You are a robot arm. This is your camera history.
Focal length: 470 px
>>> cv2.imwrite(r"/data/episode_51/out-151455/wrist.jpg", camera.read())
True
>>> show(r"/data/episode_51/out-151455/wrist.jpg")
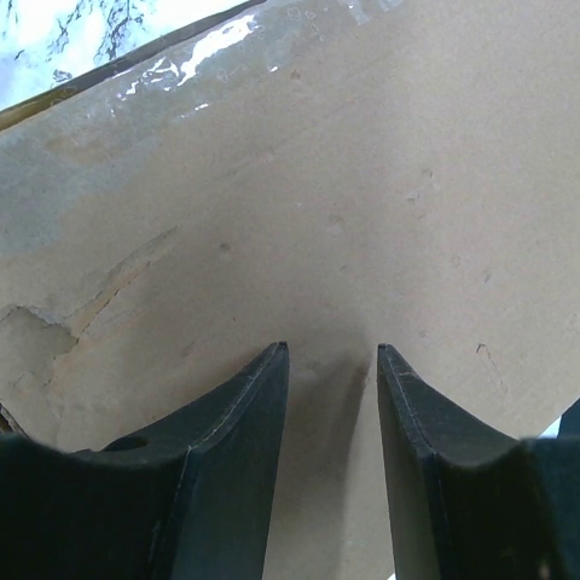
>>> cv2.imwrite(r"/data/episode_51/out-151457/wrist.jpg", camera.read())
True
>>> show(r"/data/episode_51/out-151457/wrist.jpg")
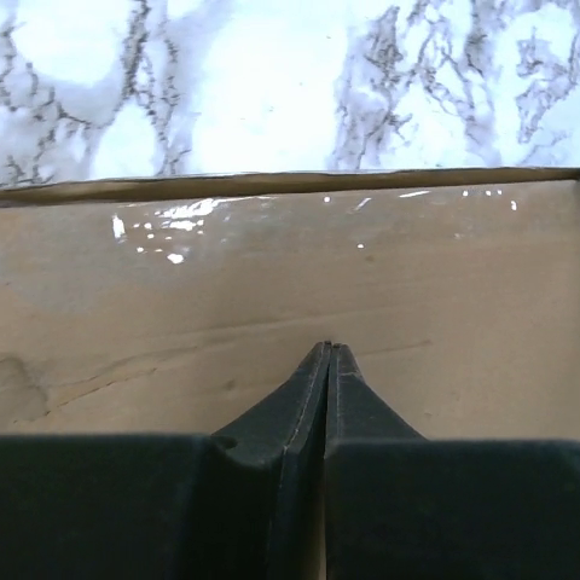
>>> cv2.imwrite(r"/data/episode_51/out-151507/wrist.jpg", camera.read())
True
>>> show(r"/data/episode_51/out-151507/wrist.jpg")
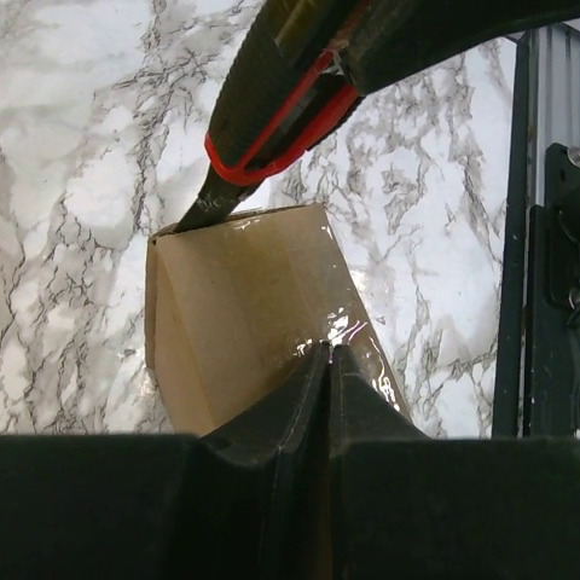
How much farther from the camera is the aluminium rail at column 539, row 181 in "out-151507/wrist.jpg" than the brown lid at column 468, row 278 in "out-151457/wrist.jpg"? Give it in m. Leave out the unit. 0.336
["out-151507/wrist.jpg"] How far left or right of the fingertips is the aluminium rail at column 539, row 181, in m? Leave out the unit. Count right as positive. 0.210
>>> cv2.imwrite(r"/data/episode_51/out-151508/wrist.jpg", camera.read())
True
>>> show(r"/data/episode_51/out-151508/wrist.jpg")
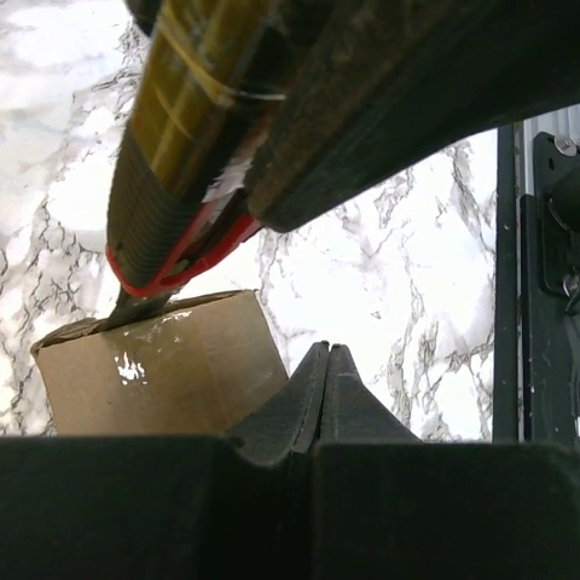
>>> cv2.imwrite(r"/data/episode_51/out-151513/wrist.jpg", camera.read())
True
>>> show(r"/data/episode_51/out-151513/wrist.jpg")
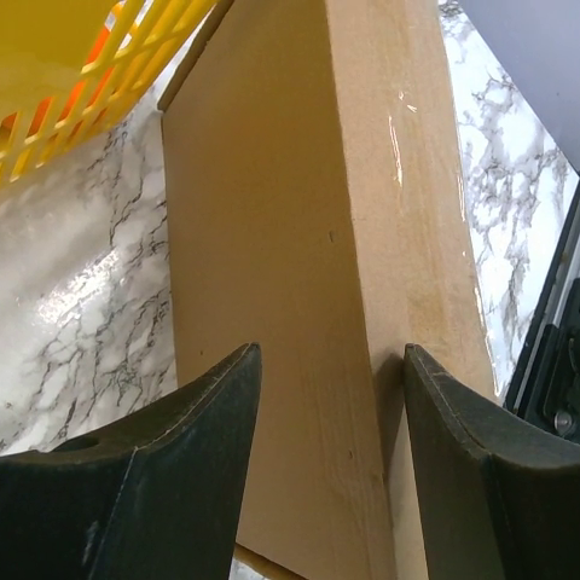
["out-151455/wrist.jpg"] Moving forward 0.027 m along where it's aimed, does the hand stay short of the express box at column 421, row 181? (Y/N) Y
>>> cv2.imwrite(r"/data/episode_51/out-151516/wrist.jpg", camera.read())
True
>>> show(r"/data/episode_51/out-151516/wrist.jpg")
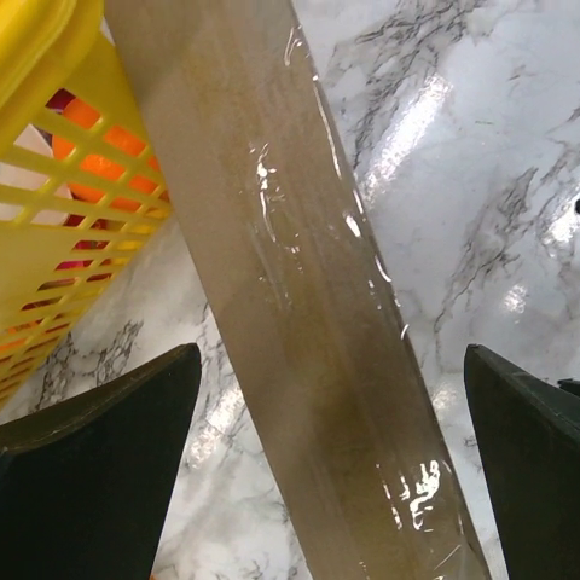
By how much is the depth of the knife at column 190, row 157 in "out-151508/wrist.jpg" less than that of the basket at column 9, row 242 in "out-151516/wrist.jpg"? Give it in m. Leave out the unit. 0.126
